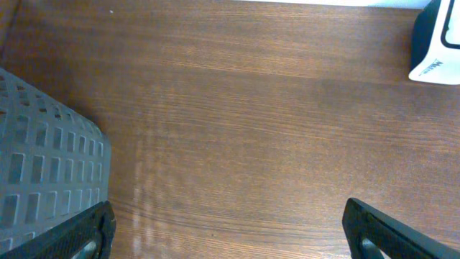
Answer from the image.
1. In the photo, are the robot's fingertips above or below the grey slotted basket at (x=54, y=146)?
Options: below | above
below
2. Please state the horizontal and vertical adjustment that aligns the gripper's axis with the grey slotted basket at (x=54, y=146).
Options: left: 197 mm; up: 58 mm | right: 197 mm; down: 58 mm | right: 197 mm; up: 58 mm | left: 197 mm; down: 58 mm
left: 197 mm; down: 58 mm
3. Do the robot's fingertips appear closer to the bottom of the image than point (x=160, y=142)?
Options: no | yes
yes
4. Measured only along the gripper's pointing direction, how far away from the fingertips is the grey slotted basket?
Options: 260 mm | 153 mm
153 mm
